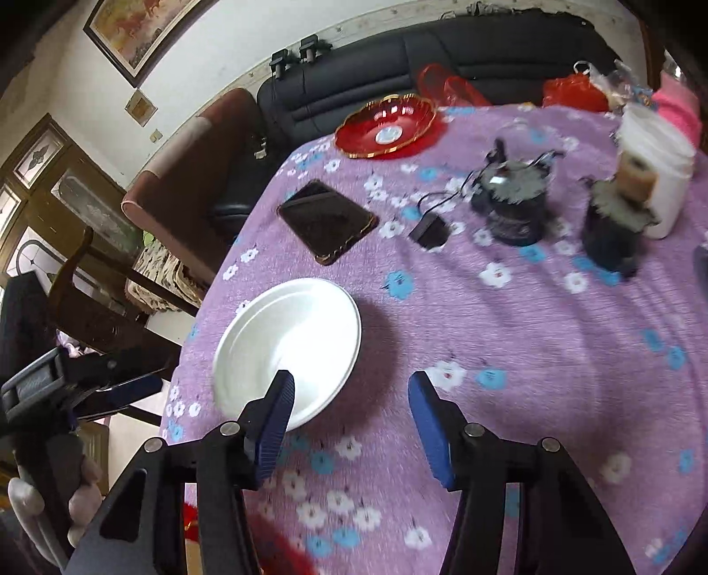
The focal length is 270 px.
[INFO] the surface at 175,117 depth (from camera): 135.6 cm
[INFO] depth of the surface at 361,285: 24.8 cm
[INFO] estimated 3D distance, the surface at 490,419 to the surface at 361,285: 15.7 cm
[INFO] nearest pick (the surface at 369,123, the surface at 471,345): the surface at 471,345
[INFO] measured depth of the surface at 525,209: 16.4 cm
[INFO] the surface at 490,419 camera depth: 15.0 cm
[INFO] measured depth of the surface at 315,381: 19.9 cm
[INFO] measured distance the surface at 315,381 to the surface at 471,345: 11.9 cm
